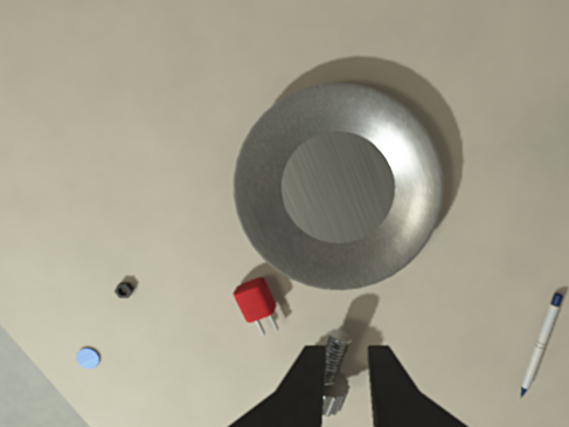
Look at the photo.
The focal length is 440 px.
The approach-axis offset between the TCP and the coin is 248 mm.
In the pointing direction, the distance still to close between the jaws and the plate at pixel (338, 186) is 246 mm.
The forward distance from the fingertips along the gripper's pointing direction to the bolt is 220 mm.
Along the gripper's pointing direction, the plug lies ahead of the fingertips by 229 mm.
